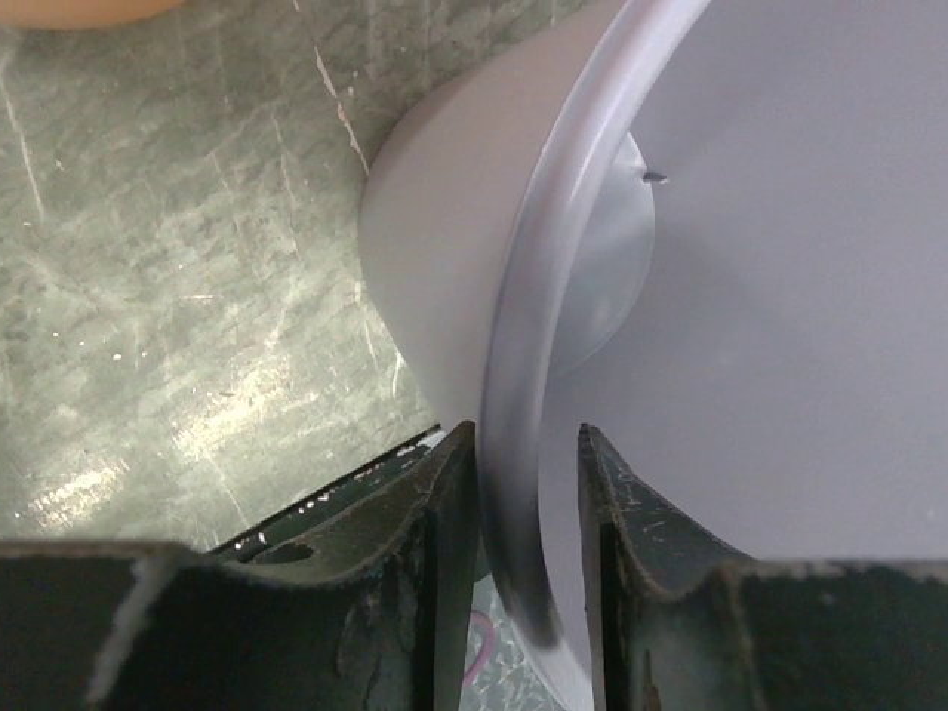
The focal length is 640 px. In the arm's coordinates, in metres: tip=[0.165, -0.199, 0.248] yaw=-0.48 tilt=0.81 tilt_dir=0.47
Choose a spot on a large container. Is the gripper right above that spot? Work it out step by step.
Large container: at (833, 262)
Going straight down, the gripper lands at: (322, 295)
Error right in the picture ≈ 0.160 m
Error up in the picture ≈ 0.028 m
Picture right, in the arm's axes = (cos(yaw), sin(yaw)) = (cos(-0.48), sin(-0.48)) = (0.887, -0.462)
Picture up, in the arm's axes = (-sin(yaw), cos(yaw)) = (0.462, 0.887)
Move = error right · picture right + error up · picture up = 0.160 · (0.887, -0.462) + 0.028 · (0.462, 0.887) = (0.155, -0.049) m
New position = tip + move = (0.165, -0.199) + (0.155, -0.049) = (0.320, -0.248) m
Length of the move = √(0.155² + (-0.049)²) = 0.163 m
Lined up (within 0.02 m)? 0.163 ≥ 0.02, so no
